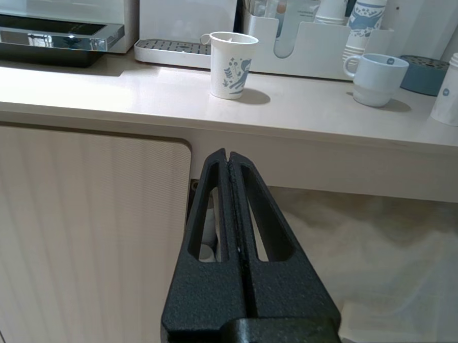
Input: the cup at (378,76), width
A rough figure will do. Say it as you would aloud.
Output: nine centimetres
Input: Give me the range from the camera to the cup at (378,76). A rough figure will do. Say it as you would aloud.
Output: fifty-four centimetres
